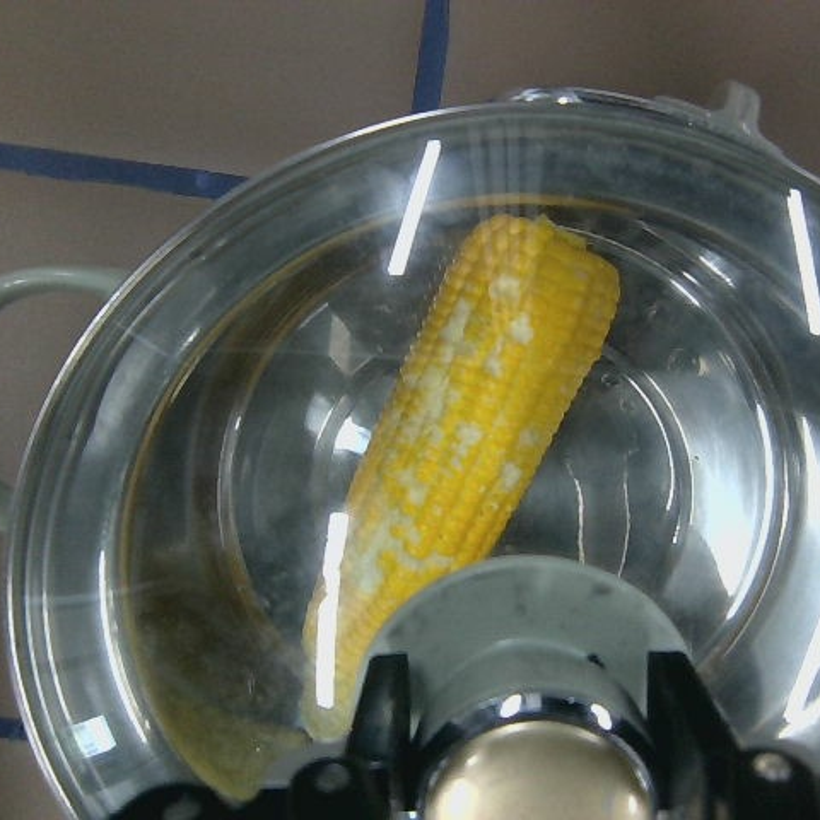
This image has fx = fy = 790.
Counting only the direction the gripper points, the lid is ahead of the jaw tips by 101 millimetres.
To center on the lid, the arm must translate right.
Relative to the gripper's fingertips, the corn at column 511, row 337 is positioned 1 millimetre left, 73 millimetres up and 61 millimetres forward.
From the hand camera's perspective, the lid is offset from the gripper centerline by 36 millimetres up.
